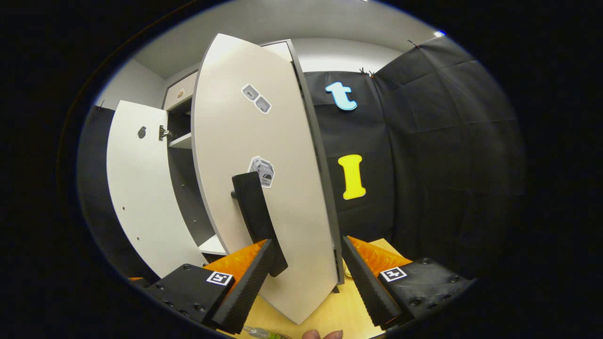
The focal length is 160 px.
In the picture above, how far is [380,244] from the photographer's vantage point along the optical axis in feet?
2.386

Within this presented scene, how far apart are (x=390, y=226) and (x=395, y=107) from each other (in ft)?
3.342

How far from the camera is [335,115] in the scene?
3.086 feet

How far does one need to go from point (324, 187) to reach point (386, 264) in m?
0.277

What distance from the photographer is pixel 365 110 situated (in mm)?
950

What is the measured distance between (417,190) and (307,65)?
1.378 metres

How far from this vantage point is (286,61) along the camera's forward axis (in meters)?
0.305

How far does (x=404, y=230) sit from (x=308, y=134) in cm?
107.8

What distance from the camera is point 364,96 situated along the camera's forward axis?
3.139ft

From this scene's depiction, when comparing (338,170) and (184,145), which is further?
(338,170)

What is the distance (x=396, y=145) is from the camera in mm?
900

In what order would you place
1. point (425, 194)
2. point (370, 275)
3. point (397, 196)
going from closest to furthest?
point (370, 275), point (425, 194), point (397, 196)

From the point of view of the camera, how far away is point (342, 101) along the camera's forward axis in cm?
93.6

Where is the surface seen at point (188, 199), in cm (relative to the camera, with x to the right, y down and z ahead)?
(-41.5, 10.7, 42.8)

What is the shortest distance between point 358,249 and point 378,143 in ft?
3.354

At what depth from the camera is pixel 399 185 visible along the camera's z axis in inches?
35.89

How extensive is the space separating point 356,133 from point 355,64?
2.792ft

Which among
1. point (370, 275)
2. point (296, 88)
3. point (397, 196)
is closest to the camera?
point (370, 275)

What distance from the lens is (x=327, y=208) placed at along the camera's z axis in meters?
0.356

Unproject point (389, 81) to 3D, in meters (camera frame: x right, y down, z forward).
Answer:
(0.648, -0.780, 0.791)

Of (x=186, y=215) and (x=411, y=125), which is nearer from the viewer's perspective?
(x=186, y=215)

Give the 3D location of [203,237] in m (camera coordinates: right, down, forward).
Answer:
(-0.385, 0.284, 0.448)

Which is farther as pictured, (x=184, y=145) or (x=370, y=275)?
(x=184, y=145)
